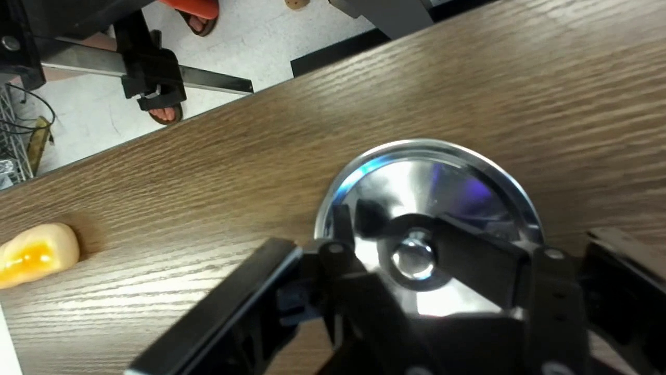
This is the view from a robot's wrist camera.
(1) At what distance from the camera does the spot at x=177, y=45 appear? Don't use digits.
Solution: one thousand one hundred sixteen millimetres
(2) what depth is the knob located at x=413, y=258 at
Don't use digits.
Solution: one hundred twenty-five millimetres
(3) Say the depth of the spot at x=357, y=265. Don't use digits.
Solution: one hundred twenty millimetres
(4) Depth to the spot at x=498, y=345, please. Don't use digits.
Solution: eighty-three millimetres
